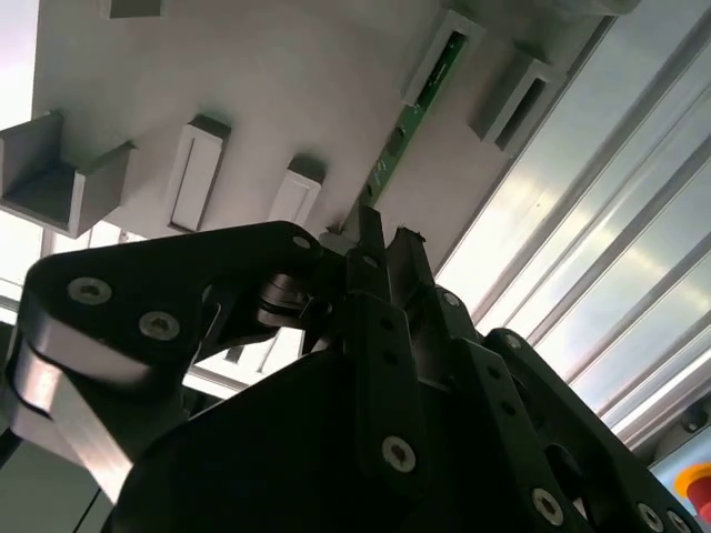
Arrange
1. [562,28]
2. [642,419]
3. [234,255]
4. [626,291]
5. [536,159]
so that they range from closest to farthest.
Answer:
1. [234,255]
2. [562,28]
3. [536,159]
4. [626,291]
5. [642,419]

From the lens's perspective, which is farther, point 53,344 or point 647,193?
point 647,193

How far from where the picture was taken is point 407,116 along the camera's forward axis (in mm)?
186

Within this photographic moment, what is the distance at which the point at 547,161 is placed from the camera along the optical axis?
20.7 centimetres

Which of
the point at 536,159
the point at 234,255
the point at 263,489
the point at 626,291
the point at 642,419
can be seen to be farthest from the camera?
the point at 642,419

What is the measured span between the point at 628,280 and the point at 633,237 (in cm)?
2.7

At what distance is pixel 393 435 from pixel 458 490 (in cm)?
1.6

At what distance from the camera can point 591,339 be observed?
10.33 inches

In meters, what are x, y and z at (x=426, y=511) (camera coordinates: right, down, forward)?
(0.011, 0.037, 0.065)

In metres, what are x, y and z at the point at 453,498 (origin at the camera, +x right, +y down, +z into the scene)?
(0.016, 0.038, 0.070)

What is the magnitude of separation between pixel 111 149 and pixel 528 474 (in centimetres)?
21.6

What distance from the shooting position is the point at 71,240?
244 mm

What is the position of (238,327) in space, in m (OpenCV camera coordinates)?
(-0.028, 0.015, 0.105)

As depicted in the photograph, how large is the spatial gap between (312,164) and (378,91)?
0.144 ft

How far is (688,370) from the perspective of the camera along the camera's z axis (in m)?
0.272

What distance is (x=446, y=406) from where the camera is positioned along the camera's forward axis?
3.56 inches

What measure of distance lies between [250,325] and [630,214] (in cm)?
20.3

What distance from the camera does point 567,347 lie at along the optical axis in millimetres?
267

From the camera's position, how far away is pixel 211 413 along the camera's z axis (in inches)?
2.65

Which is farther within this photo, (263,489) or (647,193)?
(647,193)

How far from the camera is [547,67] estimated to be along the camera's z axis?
160mm

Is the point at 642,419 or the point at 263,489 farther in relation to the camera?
the point at 642,419
